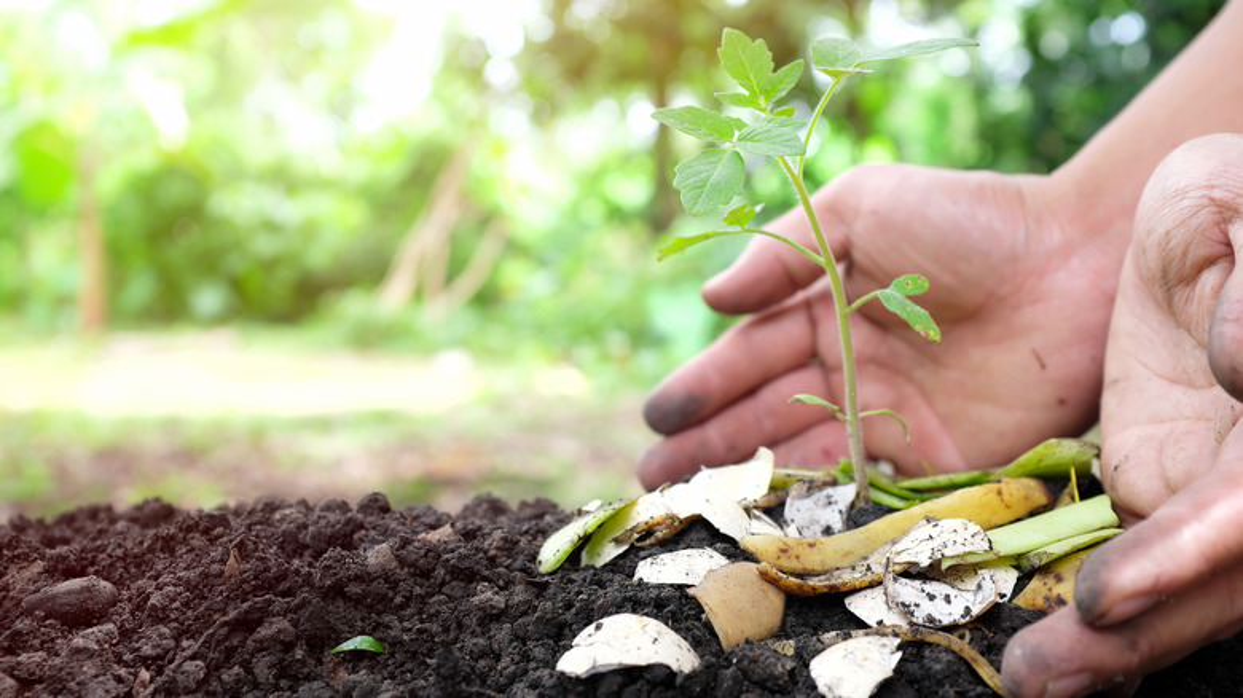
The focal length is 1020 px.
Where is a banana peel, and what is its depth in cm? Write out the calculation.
Location: (897, 523)
Edges: (760, 561), (1047, 491)
Apparent size = sqrt((1047 - 760)^2 + (561 - 491)^2) = 295 px
Physical size: about 10.7 cm
Distance = focal length * physical size / apparent size = 1020 * 10.7 / 295 = 37.0 cm
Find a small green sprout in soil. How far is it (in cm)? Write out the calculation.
Location: (789, 153)
Edges: (741, 32), (869, 498)
Apparent size = sqrt((869 - 741)^2 + (498 - 32)^2) = 483 px
Physical size: about 16.0 cm
Distance = focal length * physical size / apparent size = 1020 * 16.0 / 483 = 33.8 cm
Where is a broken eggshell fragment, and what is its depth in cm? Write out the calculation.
Location: (627, 647)
Edges: (561, 655), (689, 644)
Apparent size = sqrt((689 - 561)^2 + (655 - 644)^2) = 128 px
Physical size: about 3.8 cm
Distance = focal length * physical size / apparent size = 1020 * 3.8 / 128 = 30.3 cm
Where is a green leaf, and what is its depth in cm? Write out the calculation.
Location: (913, 50)
Edges: (818, 66), (976, 42)
Apparent size = sqrt((976 - 818)^2 + (66 - 42)^2) = 160 px
Physical size: about 5.0 cm
Distance = focal length * physical size / apparent size = 1020 * 5.0 / 160 = 31.9 cm
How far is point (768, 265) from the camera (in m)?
0.520
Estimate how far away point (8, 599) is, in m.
0.335
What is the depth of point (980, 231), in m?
0.502
